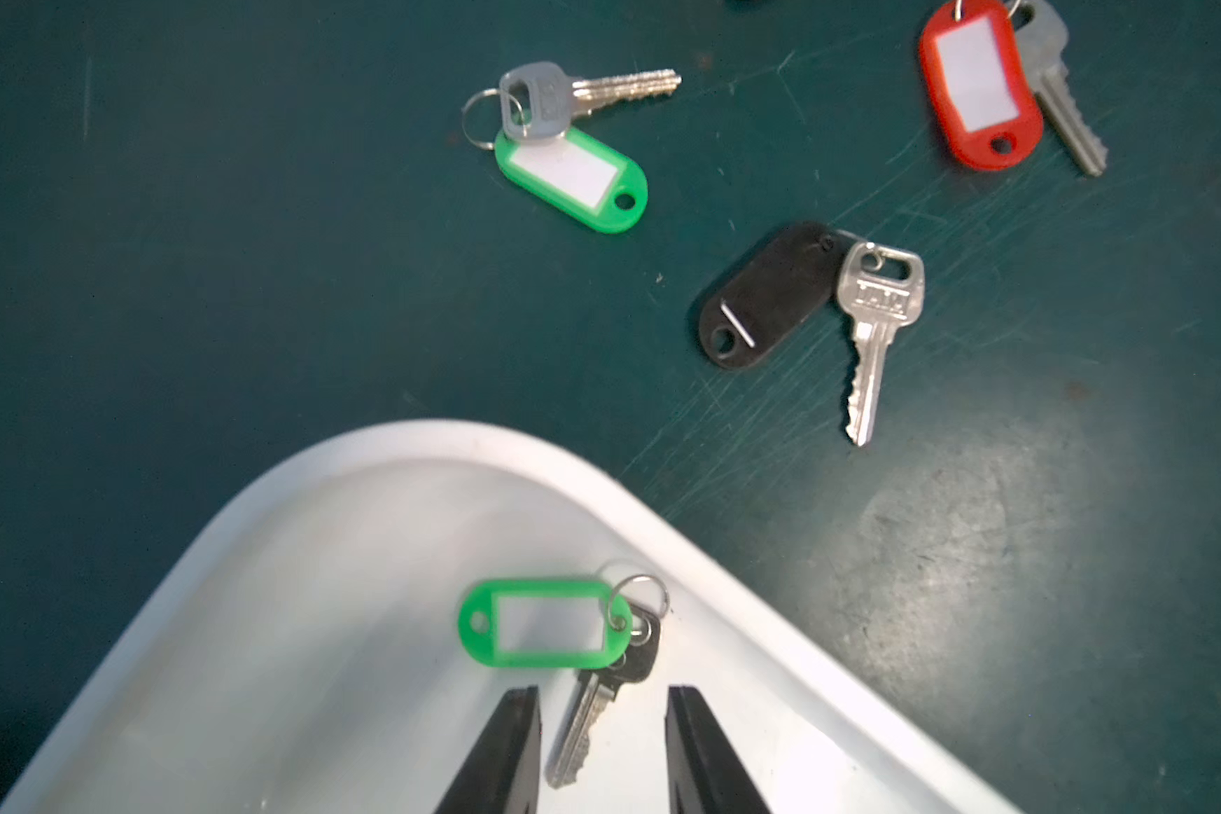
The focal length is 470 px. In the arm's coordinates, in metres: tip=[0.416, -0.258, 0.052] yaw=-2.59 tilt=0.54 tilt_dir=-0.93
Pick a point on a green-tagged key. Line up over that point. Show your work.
Green-tagged key: pixel (538, 623)
Going straight down, the gripper lands at: (609, 634)
Gap right in the image ≈ -0.020 m
Gap up in the image ≈ 0.003 m
Image right, in the arm's axes = (cos(yaw), sin(yaw)) = (cos(-2.59), sin(-2.59)) = (-0.852, -0.524)
Image up, in the arm's axes = (-sin(yaw), cos(yaw)) = (0.524, -0.852)
Move = gap right * image right + gap up * image up = -0.020 * (-0.852, -0.524) + 0.003 * (0.524, -0.852) = (0.019, 0.008) m
Goal = tip + move = (0.416, -0.258) + (0.019, 0.008) = (0.435, -0.250) m
Length of the move = sqrt(0.019^2 + 0.008^2) = 0.021 m
Lined up before the move (within 0.02 m)? 0.021 >= 0.02, so no
